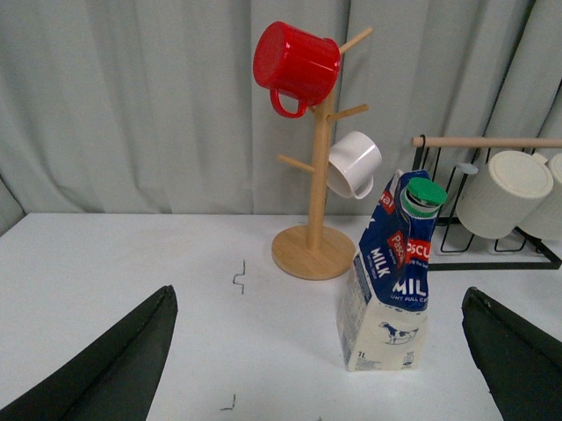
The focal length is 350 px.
(1) Would a leftward swipe starting at the red mug located at <297, 62>, as seen by the camera, head toward the milk?
Solution: no
(2) With x increasing rightward, is the step dx from the milk to the image centre positive?
Solution: no
(3) If the true camera distance of the milk were mistakenly recorded as the distance of the small white mug located at <353, 164>, would the recorded value for the small white mug located at <353, 164> be too low or too high?
Solution: too low
(4) Suppose the gripper picks items starting from the bottom of the frame and working up. Which of the red mug located at <297, 62> or the wooden mug tree does it pick first?
Solution: the wooden mug tree
(5) To extend this photo's scene beyond the gripper, continuing away from the wooden mug tree, should I add canvas on the right or left edge?
Solution: left
